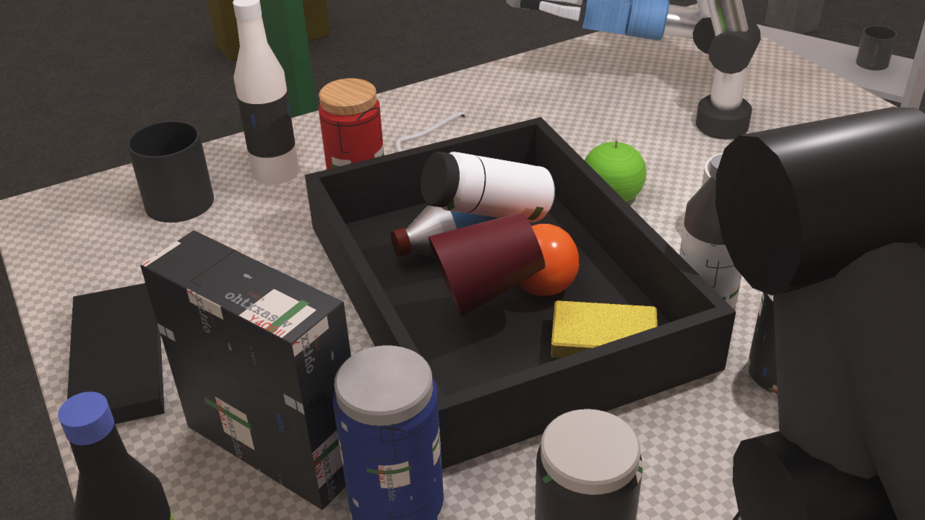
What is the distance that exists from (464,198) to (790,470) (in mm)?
444

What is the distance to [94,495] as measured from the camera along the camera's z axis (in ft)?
2.09

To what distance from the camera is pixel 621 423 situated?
2.438 feet

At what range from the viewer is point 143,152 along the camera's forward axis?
117.6cm

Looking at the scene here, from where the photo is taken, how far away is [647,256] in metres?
1.00

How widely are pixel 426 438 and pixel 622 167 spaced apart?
1.647 ft

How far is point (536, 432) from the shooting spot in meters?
0.88

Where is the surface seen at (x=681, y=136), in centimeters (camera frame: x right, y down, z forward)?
(29.1, -16.5, 129.2)

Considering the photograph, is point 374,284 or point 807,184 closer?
point 807,184

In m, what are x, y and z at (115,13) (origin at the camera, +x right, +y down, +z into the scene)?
(-1.264, -0.898, 3.539)

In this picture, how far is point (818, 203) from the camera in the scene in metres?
0.57

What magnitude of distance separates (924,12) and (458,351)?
3020mm

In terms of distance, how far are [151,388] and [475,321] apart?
326mm

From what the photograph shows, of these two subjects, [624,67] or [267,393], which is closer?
[267,393]

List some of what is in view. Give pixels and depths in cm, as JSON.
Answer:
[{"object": "jar", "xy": [486, 185], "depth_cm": 98.3}]

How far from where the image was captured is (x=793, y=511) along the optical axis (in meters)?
0.65

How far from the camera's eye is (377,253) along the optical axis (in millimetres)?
1104

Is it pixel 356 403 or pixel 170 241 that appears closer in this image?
pixel 356 403
